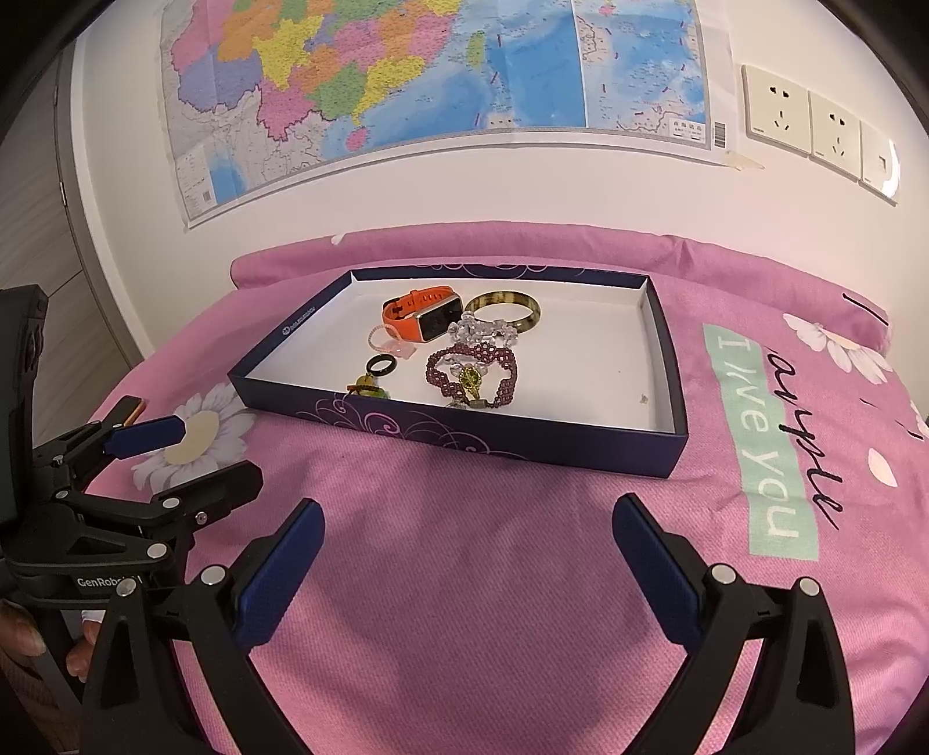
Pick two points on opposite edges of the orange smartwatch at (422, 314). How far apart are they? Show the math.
Real size ≈ 5.5 cm
Opposite edges: (393, 327), (460, 299)
Size in pixels = sqrt((460 - 393)^2 + (327 - 299)^2) = 73 px
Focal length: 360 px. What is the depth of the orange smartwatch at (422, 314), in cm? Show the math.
Depth = focal length * real size / size in pixels = 360 * 5.5 / 73 = 27.1 cm
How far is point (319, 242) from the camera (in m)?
0.449
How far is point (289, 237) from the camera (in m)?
0.476
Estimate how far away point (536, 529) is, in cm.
14.7
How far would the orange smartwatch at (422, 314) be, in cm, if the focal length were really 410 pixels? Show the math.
Depth = focal length * real size / size in pixels = 410 * 5.5 / 73 = 30.9 cm
